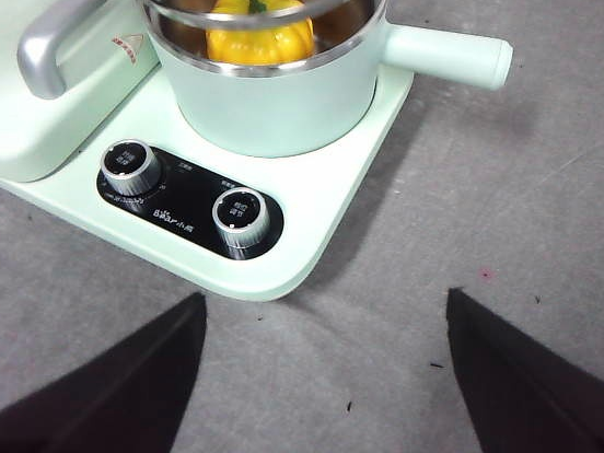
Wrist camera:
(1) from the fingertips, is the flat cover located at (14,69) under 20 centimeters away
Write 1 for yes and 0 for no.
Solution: 0
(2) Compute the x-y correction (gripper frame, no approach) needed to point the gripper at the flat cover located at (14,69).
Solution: 21.5 centimeters to the left; 2.5 centimeters up
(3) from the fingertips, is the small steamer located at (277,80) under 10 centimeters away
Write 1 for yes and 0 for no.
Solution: 0
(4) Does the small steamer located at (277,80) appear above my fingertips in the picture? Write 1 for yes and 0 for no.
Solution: 1
